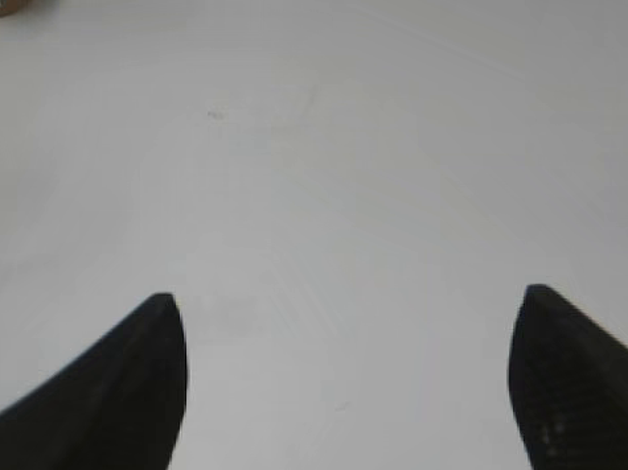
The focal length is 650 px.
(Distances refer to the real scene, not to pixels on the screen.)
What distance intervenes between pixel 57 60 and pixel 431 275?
327 mm

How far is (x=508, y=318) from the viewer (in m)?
0.353

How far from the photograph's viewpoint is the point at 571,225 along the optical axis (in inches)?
15.20

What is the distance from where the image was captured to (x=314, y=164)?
1.396 ft

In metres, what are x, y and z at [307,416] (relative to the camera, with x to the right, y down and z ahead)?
(-0.003, 0.090, 0.329)

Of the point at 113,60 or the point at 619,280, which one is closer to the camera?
the point at 619,280

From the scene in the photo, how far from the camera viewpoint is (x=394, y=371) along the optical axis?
0.340 m

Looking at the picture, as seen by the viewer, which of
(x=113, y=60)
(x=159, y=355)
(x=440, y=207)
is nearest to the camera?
(x=159, y=355)

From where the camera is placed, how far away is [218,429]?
32.9 cm

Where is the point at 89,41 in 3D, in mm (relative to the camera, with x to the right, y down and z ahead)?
(-172, -149, 508)

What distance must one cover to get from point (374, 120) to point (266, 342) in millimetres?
179

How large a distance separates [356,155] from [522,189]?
0.110 m

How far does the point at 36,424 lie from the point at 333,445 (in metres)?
0.257

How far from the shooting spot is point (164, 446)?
111 mm

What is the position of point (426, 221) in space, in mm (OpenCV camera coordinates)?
(69, -8, 394)

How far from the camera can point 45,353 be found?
0.358m

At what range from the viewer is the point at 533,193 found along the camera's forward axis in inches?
15.81

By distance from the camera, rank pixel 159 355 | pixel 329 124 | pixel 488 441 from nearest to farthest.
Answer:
pixel 159 355, pixel 488 441, pixel 329 124

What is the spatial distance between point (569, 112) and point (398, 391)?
0.785ft

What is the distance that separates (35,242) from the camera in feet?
1.315

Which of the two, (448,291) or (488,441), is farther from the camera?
(448,291)

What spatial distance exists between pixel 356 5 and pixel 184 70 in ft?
0.494

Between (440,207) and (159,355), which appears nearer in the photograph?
(159,355)
